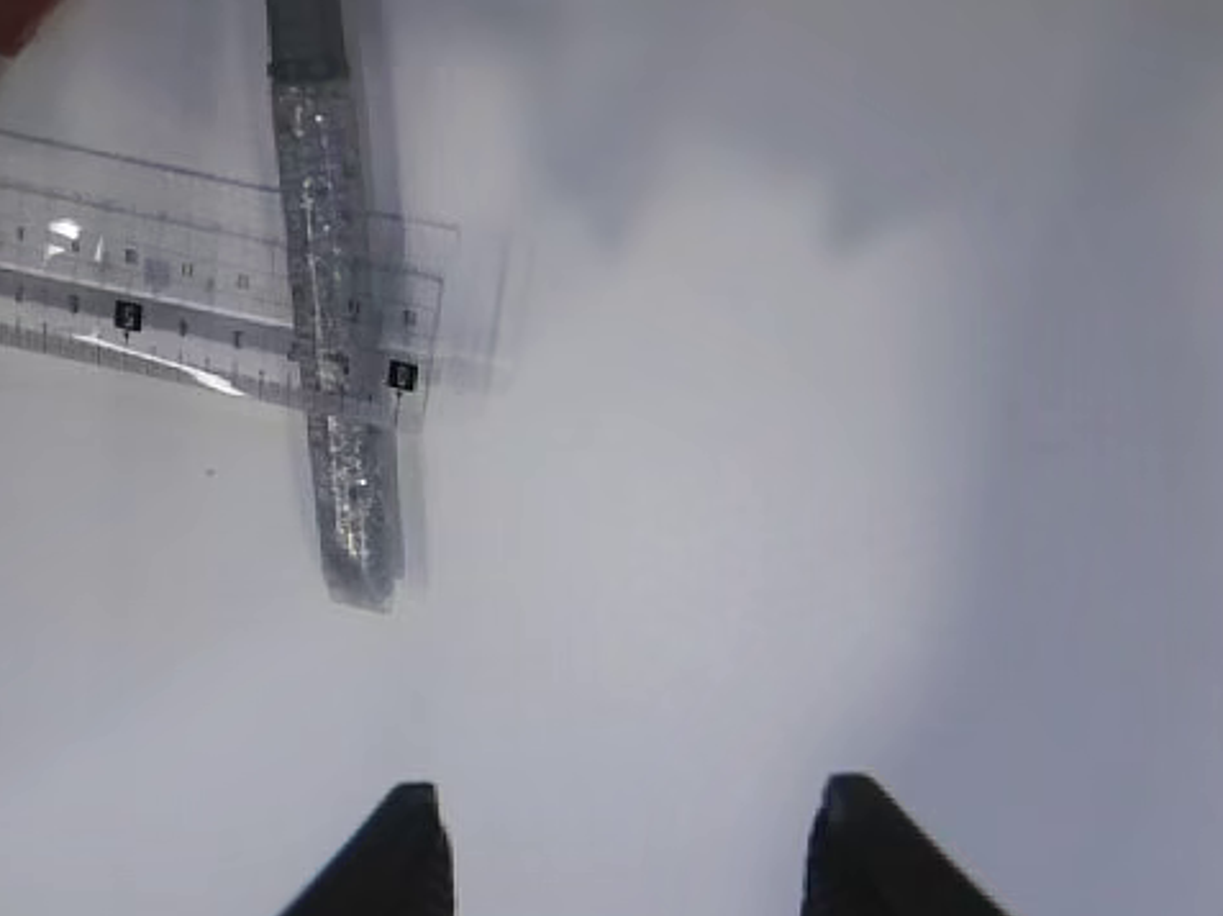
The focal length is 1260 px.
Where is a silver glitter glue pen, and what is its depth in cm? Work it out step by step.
Position in the image: (316, 144)
Endpoints: (292, 301), (374, 291)
Apparent size = sqrt((374 - 292)^2 + (301 - 291)^2) = 83 px
Actual size: about 1.4 cm
Distance = focal length * actual size / apparent size = 1260 * 1.4 / 83 = 21.3 cm
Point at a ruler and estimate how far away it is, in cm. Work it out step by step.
Position in the image: (44, 247)
Endpoints: (112, 371), (156, 165)
Apparent size = sqrt((156 - 112)^2 + (371 - 165)^2) = 211 px
Actual size: about 3.9 cm
Distance = focal length * actual size / apparent size = 1260 * 3.9 / 211 = 23.3 cm
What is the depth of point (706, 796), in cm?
26.7
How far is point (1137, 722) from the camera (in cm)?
25.2
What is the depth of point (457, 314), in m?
0.236
